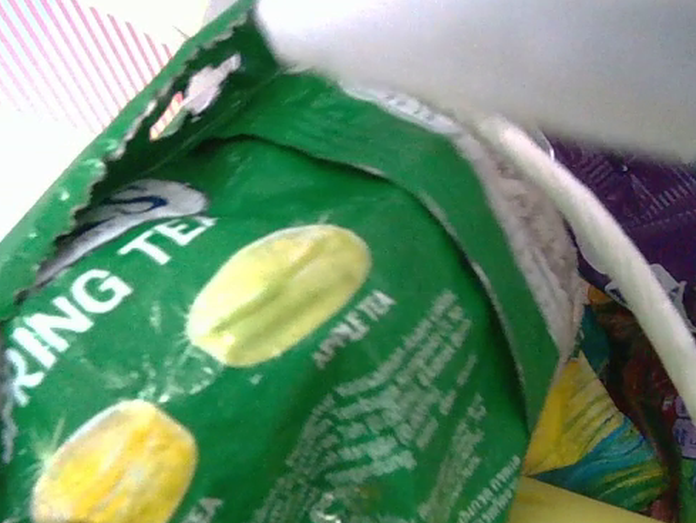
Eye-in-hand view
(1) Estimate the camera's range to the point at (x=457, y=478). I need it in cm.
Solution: 6.3
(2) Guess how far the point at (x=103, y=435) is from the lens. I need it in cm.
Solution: 4.9
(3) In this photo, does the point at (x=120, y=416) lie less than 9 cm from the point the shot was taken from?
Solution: yes
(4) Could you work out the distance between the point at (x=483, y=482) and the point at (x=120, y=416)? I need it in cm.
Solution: 4.1
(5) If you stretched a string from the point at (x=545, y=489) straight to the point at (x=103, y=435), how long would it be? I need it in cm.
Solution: 6.0
